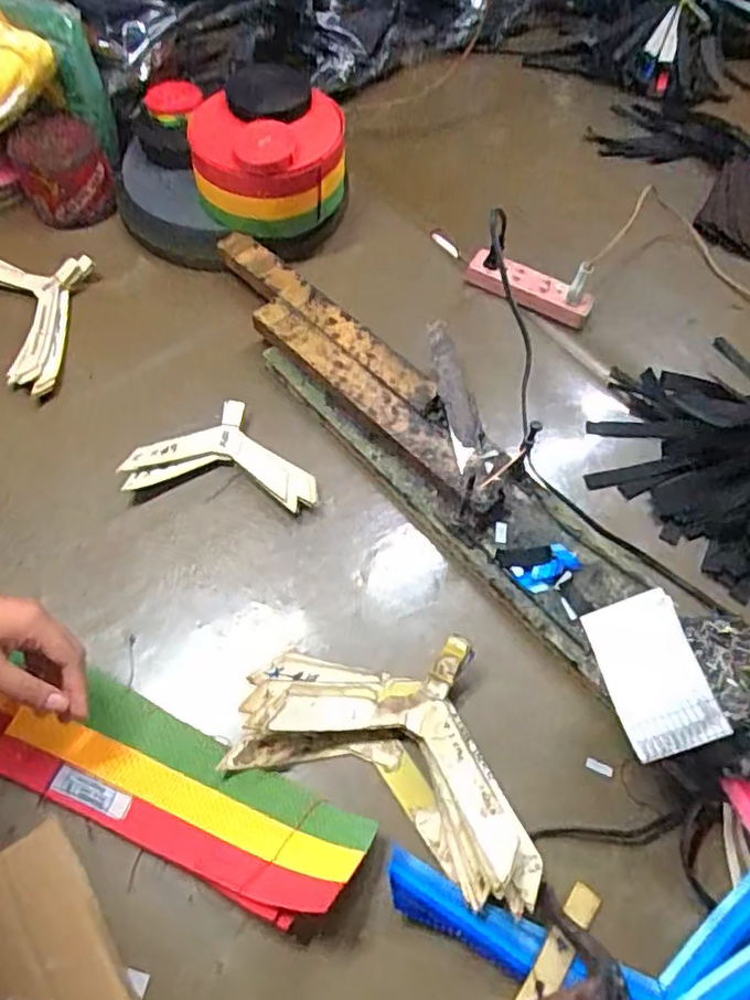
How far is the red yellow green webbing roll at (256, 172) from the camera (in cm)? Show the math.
Opposite edges: (192, 163), (346, 163)
Real size ≈ 17.7 cm
Apparent size = 346 − 192 = 154 px
Focal length ≈ 680 px
Depth = focal length × real size / apparent size = 680 × 17.7 / 154 = 78.2 cm
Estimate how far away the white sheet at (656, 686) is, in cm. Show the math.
Opposite edges: (619, 600), (686, 751)
Real size ≈ 11.1 cm
Apparent size = √((686 − 619)² + (751 − 600)²) = 165 px
Depth = focal length × real size / apparent size = 680 × 11.1 / 165 = 45.7 cm
